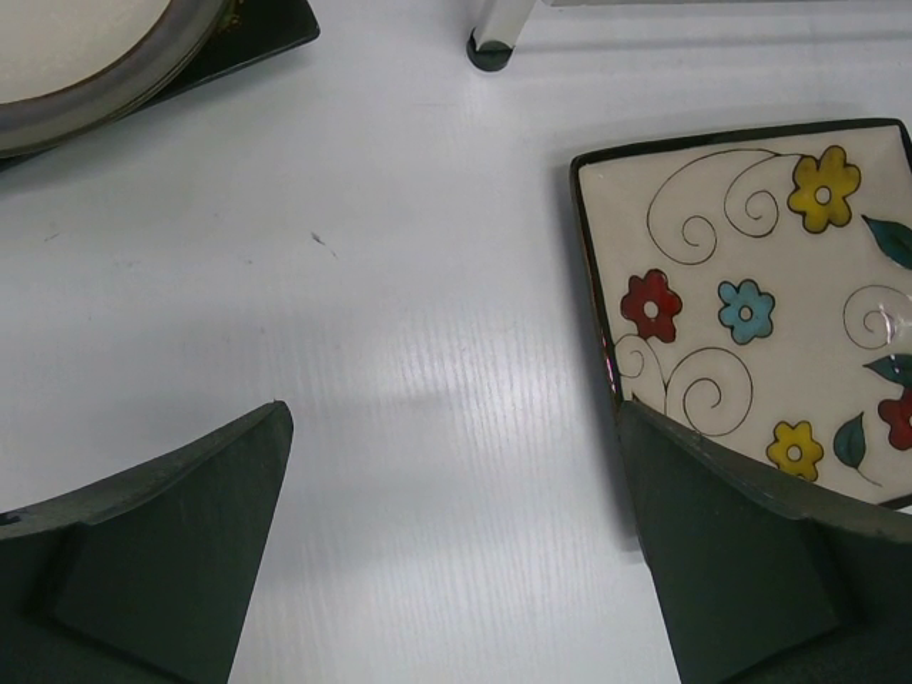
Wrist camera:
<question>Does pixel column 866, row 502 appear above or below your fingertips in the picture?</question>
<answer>below</answer>
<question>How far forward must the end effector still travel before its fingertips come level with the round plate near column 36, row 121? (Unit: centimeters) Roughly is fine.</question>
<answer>12 centimeters</answer>
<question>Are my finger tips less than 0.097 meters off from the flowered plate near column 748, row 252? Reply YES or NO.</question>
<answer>NO</answer>
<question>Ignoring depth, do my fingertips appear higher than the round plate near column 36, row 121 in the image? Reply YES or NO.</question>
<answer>NO</answer>
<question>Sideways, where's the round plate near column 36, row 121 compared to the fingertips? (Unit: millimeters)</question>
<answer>159 millimeters to the left</answer>
